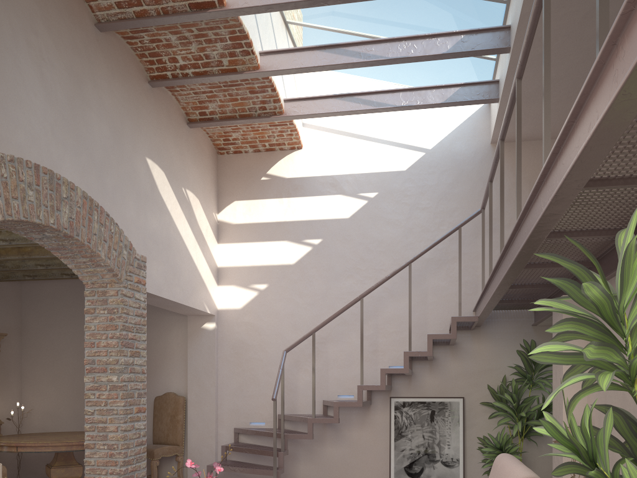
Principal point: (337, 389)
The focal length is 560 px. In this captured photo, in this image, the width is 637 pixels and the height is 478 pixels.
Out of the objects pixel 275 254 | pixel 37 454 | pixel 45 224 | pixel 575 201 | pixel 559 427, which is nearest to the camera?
pixel 559 427

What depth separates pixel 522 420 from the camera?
6.09 metres

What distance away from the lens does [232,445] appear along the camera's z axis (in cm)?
698

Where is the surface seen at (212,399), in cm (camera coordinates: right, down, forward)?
(-164, 13, 738)

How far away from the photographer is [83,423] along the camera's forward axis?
7.79m

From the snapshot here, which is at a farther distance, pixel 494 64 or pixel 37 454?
pixel 37 454

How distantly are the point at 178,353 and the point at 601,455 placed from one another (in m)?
6.33

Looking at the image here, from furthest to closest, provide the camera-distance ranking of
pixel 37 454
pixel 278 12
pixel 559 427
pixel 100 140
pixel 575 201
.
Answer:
pixel 37 454 → pixel 278 12 → pixel 100 140 → pixel 575 201 → pixel 559 427

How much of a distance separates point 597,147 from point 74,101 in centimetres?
426

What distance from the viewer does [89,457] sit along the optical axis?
5.22m

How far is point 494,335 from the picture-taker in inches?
270

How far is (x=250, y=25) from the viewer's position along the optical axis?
5189mm

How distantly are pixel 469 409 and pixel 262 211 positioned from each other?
3677mm

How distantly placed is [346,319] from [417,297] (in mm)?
928

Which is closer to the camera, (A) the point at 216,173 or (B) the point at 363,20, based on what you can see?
(B) the point at 363,20

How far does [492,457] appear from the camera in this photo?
6146 mm

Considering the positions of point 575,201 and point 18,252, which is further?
point 18,252

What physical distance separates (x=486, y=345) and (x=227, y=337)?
331cm

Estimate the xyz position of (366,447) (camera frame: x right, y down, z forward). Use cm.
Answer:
(36, 73, 713)

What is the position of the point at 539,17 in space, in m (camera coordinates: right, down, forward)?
(1.03, -1.91, 2.89)

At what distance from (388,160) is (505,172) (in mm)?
1437

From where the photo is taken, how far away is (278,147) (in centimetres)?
727

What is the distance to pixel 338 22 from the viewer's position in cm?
612
